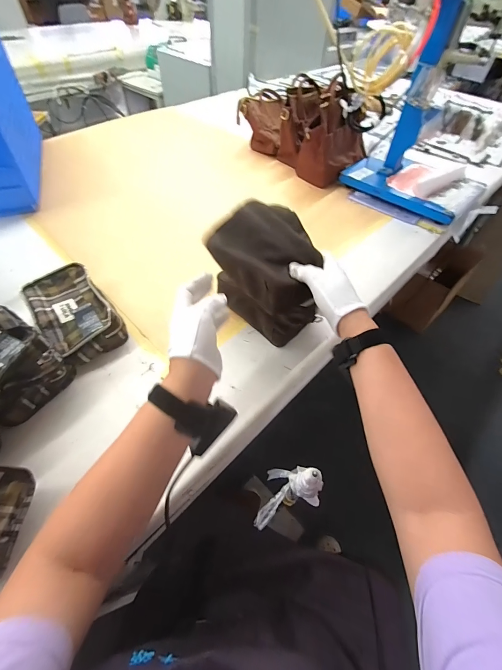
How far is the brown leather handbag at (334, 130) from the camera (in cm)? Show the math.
Edge pixels: (349, 89), (302, 179)
True size ~ 31.5 cm
Apparent size = sqrt((349 - 302)**2 + (179 - 89)**2) = 102 px
Focal length ~ 300 px
Depth = focal length * true size / apparent size = 300 * 31.5 / 102 = 92.6 cm
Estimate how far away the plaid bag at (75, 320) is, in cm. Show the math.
Edge pixels: (47, 274), (100, 354)
True size ~ 17.8 cm
Apparent size = sqrt((100 - 47)**2 + (354 - 274)**2) = 96 px
Depth = focal length * true size / apparent size = 300 * 17.8 / 96 = 55.6 cm
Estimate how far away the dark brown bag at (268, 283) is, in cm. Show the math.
Edge pixels: (226, 217), (313, 321)
True size ~ 22.4 cm
Apparent size = sqrt((313 - 226)**2 + (321 - 217)**2) = 136 px
Depth = focal length * true size / apparent size = 300 * 22.4 / 136 = 49.4 cm
